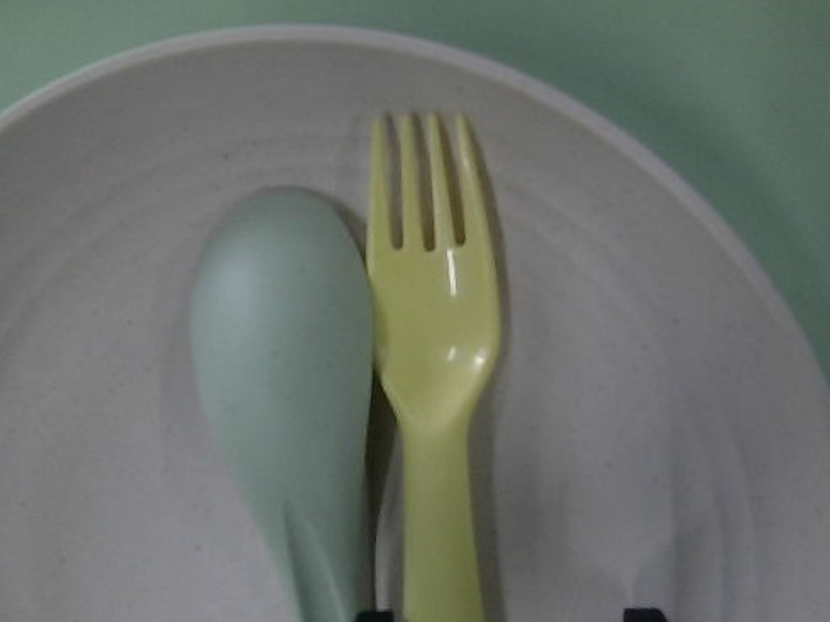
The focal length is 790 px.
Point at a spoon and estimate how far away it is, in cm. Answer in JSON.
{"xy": [282, 334], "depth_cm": 14.6}
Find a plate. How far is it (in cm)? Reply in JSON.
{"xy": [97, 607], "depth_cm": 16.5}
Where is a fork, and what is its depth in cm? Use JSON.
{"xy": [432, 275], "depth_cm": 15.2}
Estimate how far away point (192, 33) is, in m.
0.16
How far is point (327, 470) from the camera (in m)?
0.15
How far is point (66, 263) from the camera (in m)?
0.15
